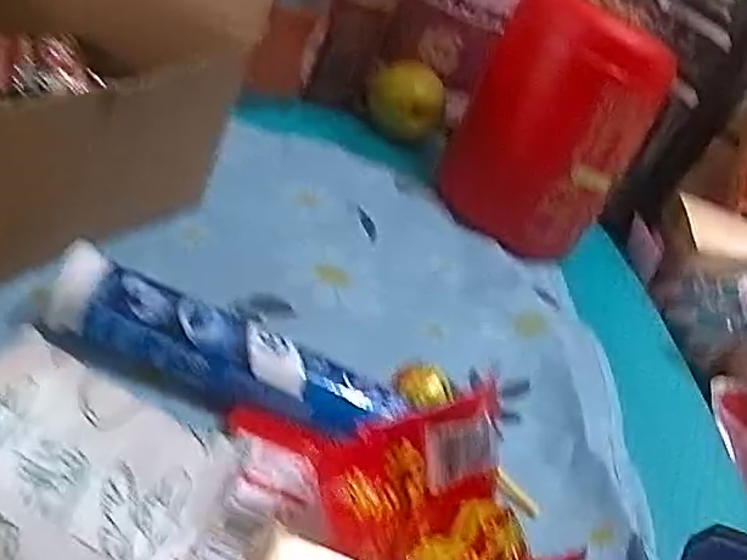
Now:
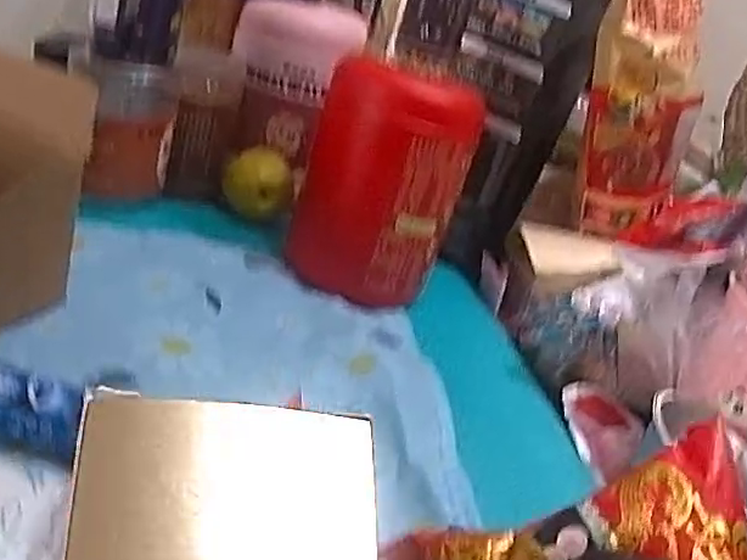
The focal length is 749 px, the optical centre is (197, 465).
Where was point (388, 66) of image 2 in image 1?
[588, 0]
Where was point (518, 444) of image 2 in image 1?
[675, 439]
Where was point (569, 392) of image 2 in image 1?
[718, 385]
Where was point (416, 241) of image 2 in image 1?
[588, 194]
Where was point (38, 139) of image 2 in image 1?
[199, 15]
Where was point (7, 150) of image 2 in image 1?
[152, 22]
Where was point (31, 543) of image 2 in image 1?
[199, 527]
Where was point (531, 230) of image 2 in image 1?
[689, 201]
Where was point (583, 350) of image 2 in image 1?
[739, 342]
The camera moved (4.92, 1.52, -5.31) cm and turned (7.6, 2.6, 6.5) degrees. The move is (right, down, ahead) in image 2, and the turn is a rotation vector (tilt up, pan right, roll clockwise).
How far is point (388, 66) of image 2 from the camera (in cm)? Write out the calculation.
Same point in image 1: (588, 0)
Lens distortion: too large to triangulate
Estimated depth: about 38.5 cm
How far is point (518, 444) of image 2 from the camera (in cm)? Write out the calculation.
Same point in image 1: (675, 439)
Lens distortion: too large to triangulate
Estimated depth: about 38.2 cm
